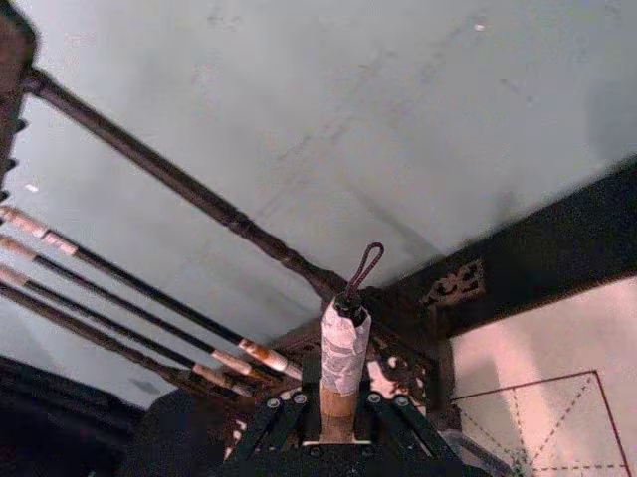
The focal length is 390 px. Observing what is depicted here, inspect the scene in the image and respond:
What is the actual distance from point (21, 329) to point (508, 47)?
0.899 m

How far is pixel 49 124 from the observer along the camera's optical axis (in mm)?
364

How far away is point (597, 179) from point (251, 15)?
286mm

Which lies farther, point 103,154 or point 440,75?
point 103,154

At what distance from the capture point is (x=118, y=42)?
291mm

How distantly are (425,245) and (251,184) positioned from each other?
0.600 feet

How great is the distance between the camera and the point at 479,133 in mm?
297

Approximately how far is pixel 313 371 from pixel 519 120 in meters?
0.241

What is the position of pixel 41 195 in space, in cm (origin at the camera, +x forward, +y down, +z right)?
(44.2, -5.0, -31.3)

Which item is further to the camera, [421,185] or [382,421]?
[421,185]

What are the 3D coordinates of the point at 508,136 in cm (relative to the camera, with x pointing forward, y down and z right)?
(29.5, -7.8, 14.5)

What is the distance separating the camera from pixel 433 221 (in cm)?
36.9

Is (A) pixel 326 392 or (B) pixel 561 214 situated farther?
(B) pixel 561 214

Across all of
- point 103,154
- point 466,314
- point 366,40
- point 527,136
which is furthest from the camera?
point 103,154

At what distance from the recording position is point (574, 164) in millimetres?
300

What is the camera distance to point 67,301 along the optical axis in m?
0.321

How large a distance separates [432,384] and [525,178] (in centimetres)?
18.0

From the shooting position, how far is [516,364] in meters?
0.267

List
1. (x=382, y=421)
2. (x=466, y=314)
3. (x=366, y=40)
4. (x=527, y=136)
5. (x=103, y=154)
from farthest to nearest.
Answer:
(x=103, y=154) > (x=466, y=314) > (x=527, y=136) > (x=366, y=40) > (x=382, y=421)

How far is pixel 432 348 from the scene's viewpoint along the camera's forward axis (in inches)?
11.74

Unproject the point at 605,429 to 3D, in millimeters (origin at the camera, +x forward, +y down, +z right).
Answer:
(208, 103, 155)

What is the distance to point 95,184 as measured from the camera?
414 mm

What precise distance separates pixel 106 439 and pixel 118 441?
1.09 inches
